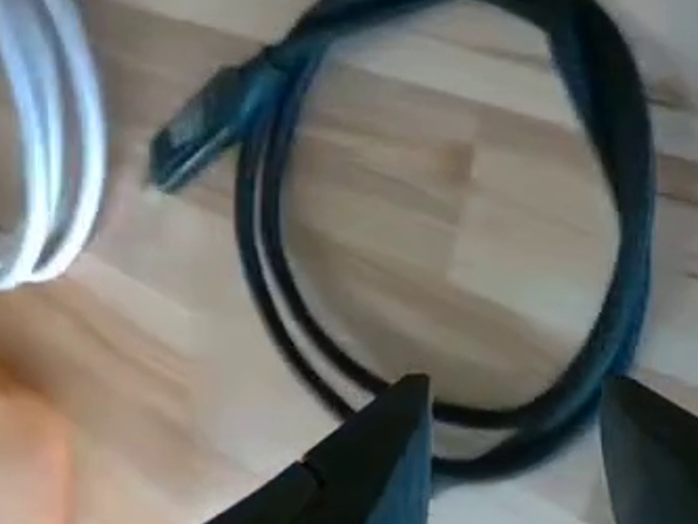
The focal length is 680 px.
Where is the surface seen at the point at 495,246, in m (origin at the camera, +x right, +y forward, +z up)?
(0.034, 0.153, 0.004)

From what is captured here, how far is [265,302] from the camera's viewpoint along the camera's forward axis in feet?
0.645

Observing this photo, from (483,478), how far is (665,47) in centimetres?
10.7

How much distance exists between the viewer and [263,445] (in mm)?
220

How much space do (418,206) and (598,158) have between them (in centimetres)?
4.7

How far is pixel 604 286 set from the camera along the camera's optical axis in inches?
5.40

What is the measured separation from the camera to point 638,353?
13.5 cm

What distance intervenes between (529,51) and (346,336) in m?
0.089

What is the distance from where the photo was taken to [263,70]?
17.2cm

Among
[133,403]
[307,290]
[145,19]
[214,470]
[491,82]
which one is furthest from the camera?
[133,403]

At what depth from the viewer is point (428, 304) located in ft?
0.551

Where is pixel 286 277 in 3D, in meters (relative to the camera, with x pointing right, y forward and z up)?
(-0.016, 0.192, -0.004)

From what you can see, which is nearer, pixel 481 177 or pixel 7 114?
pixel 481 177

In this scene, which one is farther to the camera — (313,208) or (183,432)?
(183,432)

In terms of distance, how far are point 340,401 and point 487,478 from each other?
0.153 feet

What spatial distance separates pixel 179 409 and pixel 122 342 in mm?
34

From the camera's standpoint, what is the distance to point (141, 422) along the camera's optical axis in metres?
0.261

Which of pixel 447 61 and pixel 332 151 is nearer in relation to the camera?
pixel 447 61

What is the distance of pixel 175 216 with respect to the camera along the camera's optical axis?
225mm

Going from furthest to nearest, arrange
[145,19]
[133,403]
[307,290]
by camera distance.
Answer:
1. [133,403]
2. [145,19]
3. [307,290]

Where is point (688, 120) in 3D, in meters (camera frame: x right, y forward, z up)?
(0.064, 0.121, 0.027)

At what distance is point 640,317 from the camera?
12.8cm
